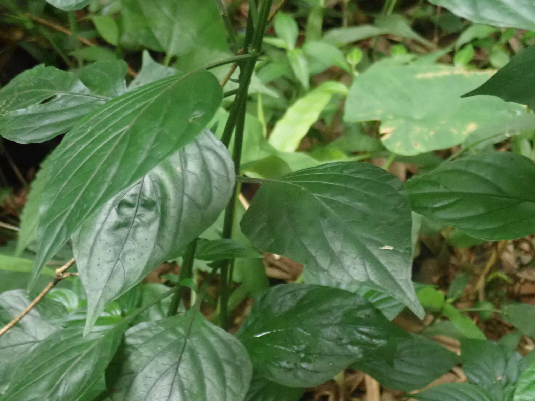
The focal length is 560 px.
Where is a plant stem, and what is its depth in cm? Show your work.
Pixel: (182, 276)
Edges: (171, 315), (196, 238)
Span in the image = √((196 − 171)² + (315 − 238)²) = 81 px
Real span ≈ 4.2 cm
Distance from the camera = focal length × real span / span in the image = 560 × 4.2 / 81 = 29.0 cm
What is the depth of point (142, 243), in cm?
22.4
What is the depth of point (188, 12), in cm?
36.7
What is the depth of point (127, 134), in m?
0.188
